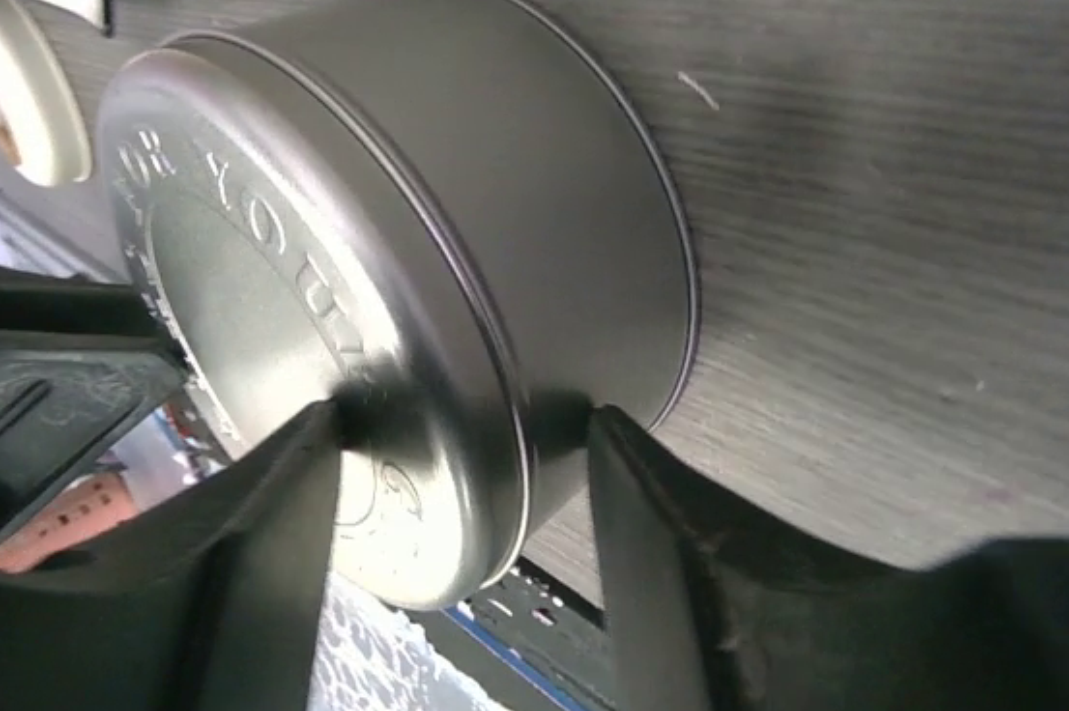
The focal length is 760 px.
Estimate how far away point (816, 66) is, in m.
0.122
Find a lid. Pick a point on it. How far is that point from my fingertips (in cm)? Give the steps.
Where the fingertips would meet: at (465, 418), depth ≈ 14.9 cm
Lid: at (304, 288), depth ≈ 13.3 cm
Ahead = object depth - fingertip depth = 13.3 - 14.9 = -1.6 cm
Right of the fingertips ≈ -2.8 cm
Down from the fingertips ≈ -2.5 cm
Straight-line distance = √(ahead² + right² + down²) = √((-1.6)² + (-2.8)² + (-2.5)²) = 4.1 cm
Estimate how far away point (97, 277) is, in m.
0.523
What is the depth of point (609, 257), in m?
0.138
